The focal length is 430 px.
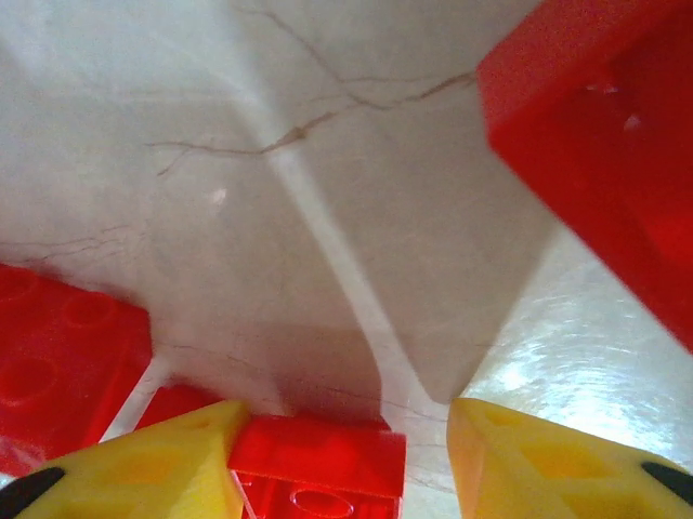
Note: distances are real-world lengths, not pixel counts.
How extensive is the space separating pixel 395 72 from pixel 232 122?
0.078ft

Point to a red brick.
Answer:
(314, 460)

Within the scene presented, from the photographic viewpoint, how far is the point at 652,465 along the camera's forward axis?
0.06 meters

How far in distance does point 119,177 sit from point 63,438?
0.04m

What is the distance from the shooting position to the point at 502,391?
87mm

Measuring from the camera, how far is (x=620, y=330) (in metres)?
0.07

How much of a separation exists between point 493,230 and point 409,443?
66 mm

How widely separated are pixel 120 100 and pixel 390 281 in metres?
0.05

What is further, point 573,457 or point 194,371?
point 194,371

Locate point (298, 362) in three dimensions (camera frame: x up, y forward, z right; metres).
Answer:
(-0.022, 0.093, -0.009)

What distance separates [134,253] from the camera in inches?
3.18

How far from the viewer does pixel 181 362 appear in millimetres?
102

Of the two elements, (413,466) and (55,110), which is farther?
(413,466)

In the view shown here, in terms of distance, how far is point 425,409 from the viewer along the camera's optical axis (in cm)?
9.5

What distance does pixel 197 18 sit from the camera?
0.05 meters

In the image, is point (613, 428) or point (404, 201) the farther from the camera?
point (613, 428)

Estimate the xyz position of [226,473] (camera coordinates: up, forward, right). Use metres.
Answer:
(-0.039, 0.077, -0.021)

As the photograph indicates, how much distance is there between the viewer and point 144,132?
64 mm
